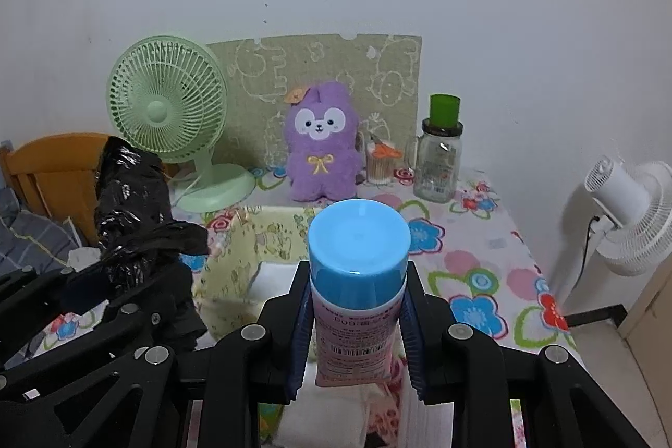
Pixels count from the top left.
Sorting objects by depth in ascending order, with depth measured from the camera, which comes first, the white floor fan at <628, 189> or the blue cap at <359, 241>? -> the blue cap
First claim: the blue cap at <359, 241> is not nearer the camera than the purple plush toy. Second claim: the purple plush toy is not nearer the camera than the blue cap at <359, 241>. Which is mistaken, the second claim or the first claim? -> the first claim
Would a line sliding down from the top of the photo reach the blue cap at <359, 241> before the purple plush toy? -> no
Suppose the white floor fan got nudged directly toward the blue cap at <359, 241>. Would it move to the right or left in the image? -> left
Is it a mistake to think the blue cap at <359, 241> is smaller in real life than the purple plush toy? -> no
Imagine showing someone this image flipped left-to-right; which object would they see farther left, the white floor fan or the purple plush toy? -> the white floor fan
